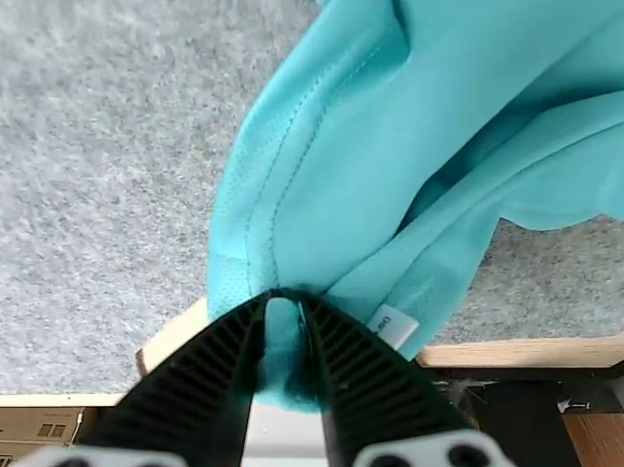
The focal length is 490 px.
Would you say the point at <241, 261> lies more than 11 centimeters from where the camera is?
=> yes
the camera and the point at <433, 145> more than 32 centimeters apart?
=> no
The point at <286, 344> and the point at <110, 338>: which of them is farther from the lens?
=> the point at <110, 338>
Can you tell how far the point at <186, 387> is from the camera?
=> 9.5 centimeters
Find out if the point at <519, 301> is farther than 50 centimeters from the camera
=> no
